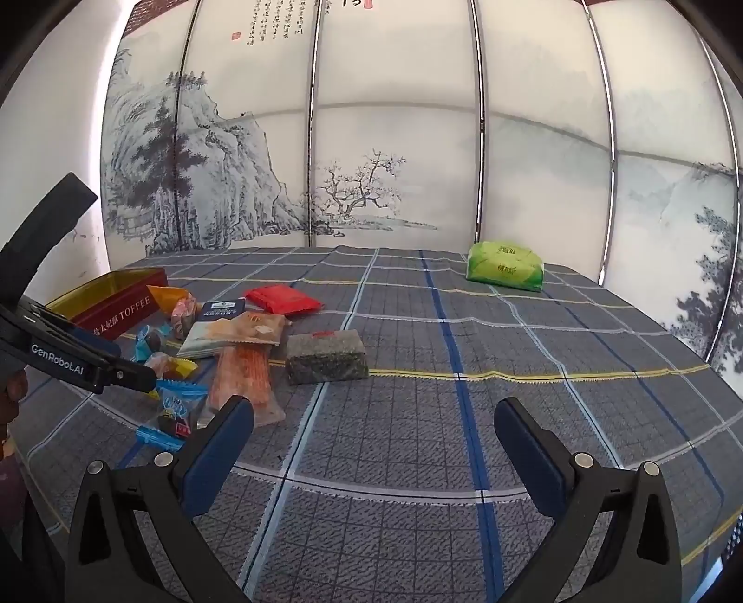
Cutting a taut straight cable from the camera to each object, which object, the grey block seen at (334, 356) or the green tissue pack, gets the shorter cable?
The grey block.
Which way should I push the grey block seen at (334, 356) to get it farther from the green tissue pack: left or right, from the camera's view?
Left.
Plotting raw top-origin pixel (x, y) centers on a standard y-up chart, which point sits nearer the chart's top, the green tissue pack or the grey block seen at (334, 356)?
The grey block.
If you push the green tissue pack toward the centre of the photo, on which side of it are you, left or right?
Right.
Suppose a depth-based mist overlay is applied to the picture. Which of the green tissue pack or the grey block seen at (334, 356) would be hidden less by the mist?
The grey block.
